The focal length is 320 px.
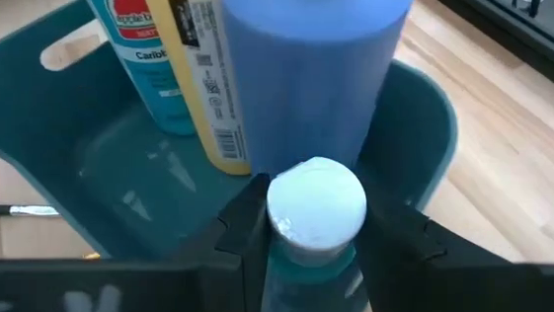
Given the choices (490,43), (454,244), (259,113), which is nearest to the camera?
(454,244)

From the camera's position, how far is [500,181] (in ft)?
0.65

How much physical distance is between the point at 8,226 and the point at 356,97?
21.9cm

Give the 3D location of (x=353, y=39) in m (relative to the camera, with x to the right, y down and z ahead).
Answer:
(0.019, -0.029, 0.080)

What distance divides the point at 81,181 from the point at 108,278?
0.669ft

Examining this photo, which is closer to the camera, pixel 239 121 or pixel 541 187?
pixel 239 121

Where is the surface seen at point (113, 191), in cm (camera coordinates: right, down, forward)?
(-10.4, 2.2, 20.5)

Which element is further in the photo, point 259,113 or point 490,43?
point 490,43

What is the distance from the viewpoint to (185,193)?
20.2 centimetres

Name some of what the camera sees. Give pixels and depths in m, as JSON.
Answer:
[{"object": "teal bin", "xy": [93, 166], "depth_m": 0.214}, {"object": "big blue bottle", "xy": [313, 62], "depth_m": 0.085}, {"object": "yellow bottle", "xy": [205, 87], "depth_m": 0.139}, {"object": "white-capped teal bottle", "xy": [313, 210], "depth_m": 0.084}]

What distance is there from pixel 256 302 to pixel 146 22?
0.428 feet

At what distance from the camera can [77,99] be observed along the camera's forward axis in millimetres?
200

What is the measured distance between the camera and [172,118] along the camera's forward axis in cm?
20.3

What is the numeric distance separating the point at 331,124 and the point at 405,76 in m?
0.06

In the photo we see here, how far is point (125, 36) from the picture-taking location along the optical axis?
15.3 cm

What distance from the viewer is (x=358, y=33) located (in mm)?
80

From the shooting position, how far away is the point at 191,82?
0.457ft

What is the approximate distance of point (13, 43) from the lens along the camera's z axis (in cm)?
16.3
